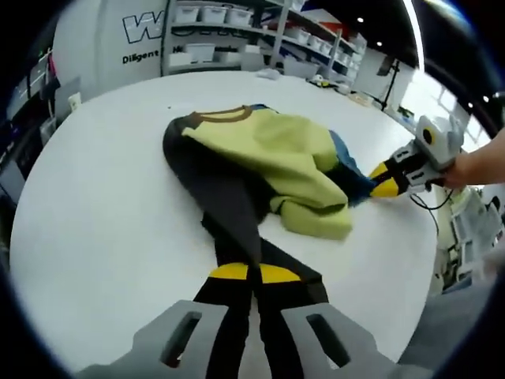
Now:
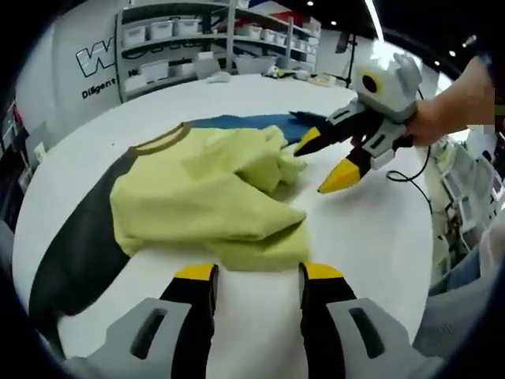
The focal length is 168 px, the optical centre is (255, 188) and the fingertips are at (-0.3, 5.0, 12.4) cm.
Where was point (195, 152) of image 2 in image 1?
[263, 131]
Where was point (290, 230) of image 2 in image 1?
[338, 208]
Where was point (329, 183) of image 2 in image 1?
[377, 190]
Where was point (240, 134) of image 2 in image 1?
[307, 125]
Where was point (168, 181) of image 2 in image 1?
[241, 148]
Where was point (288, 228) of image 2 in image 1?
[338, 206]
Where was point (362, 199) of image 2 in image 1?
[392, 207]
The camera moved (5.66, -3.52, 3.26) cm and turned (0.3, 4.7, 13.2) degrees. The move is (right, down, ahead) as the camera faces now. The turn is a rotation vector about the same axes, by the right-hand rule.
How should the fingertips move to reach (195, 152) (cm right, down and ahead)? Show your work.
Same point in image 1: (263, 131)
Lens distortion: too large to triangulate
Estimated depth ≈ 23.6 cm
Right of the camera ≈ -9.0 cm
Down from the camera ≈ -5.4 cm
From the fingertips = (right, down, depth) − fingertips = (-9.0, -5.4, 23.6) − (-0.3, 5.0, 12.4) = (-8.7, -10.4, 11.2) cm
Between the fingers? no
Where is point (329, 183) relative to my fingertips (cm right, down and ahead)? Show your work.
Same point in image 1: (377, 190)
Lens distortion: too large to triangulate
Estimated depth ≈ 16.3 cm
Right of the camera ≈ 7.7 cm
Down from the camera ≈ -0.6 cm
From the fingertips = (right, down, depth) − fingertips = (7.7, -0.6, 16.3) − (-0.3, 5.0, 12.4) = (8.0, -5.6, 3.9) cm
Between the fingers? no
